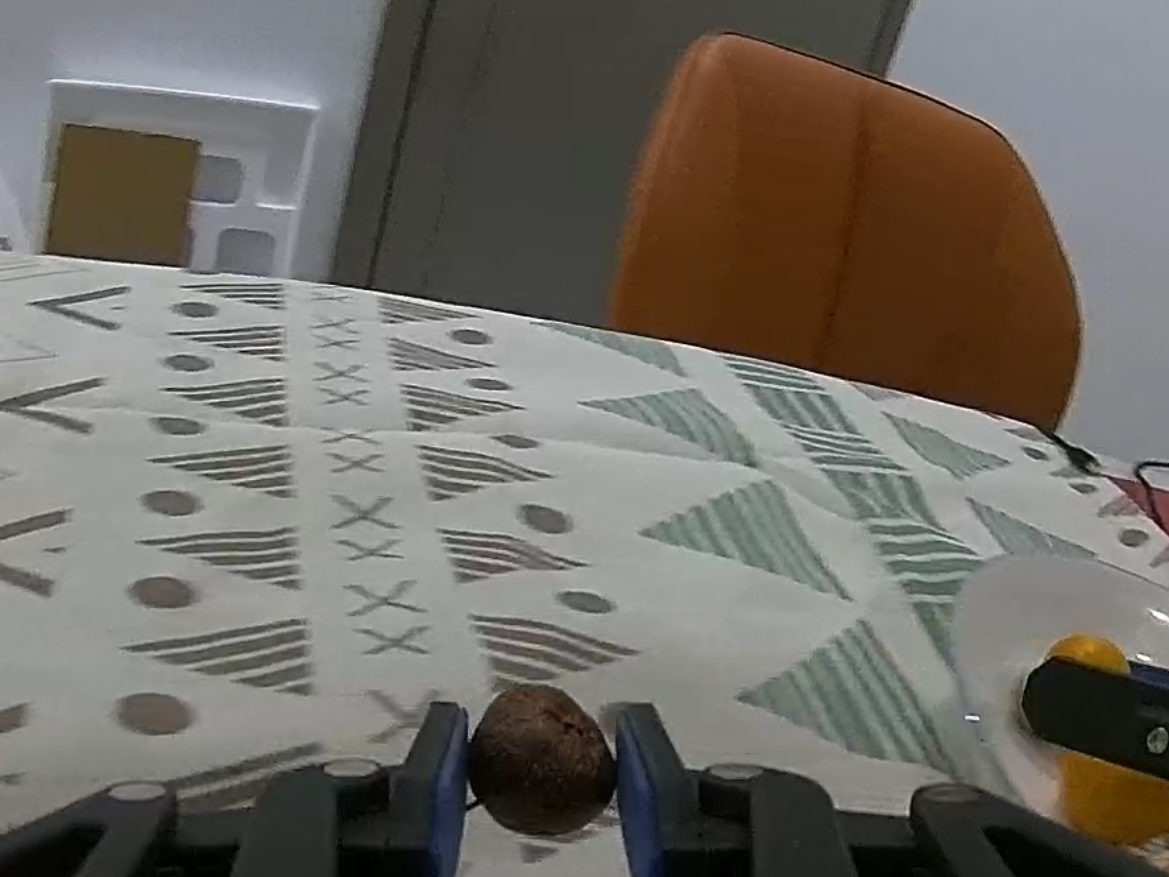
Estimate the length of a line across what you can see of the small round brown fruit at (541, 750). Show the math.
Real size ≈ 2.2 cm
Edges: (541, 686), (541, 835)
Apparent size = 835 − 686 = 149 px
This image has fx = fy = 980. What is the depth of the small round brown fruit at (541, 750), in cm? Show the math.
Depth = focal length × real size / apparent size = 980 × 2.2 / 149 = 14.5 cm
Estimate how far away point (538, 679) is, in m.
0.264
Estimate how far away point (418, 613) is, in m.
0.276
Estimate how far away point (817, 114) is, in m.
0.735
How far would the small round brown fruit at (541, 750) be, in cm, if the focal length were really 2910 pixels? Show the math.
Depth = focal length × real size / apparent size = 2910 × 2.2 / 149 = 43.0 cm
